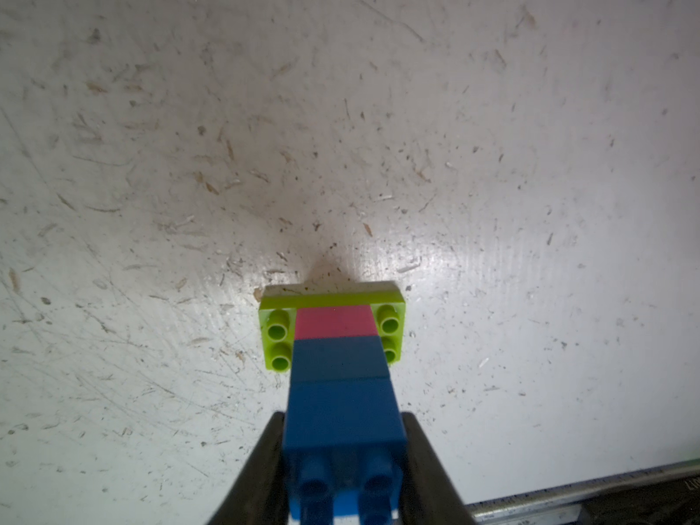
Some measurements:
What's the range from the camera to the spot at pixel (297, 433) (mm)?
Approximately 73 millimeters.
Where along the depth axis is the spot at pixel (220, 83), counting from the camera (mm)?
Close to 95 millimeters.
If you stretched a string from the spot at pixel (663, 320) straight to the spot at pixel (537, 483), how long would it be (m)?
approx 0.137 meters
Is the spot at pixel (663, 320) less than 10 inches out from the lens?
yes
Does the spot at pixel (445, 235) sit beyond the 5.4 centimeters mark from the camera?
yes
